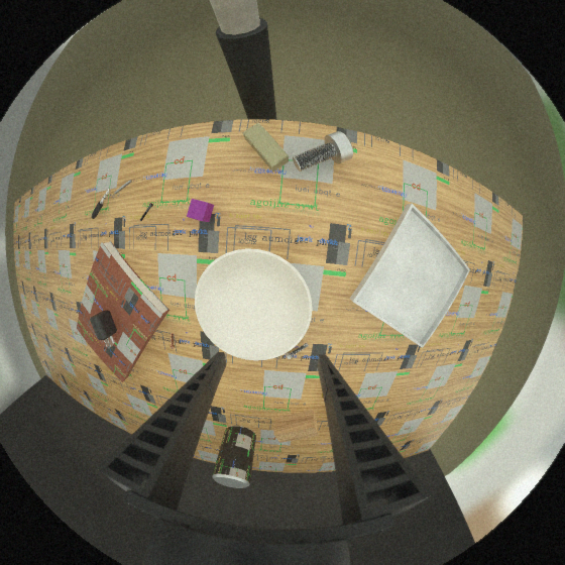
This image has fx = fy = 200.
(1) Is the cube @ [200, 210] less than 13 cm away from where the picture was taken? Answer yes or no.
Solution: no
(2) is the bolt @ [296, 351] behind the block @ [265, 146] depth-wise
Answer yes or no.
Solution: yes
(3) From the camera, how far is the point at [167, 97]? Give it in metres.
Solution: 0.673 m
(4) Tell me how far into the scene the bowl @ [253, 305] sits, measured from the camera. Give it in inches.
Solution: 10.1 in
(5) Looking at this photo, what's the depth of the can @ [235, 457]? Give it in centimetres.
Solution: 24.7 cm
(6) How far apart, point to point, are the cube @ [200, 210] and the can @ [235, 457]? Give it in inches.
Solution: 15.2 in
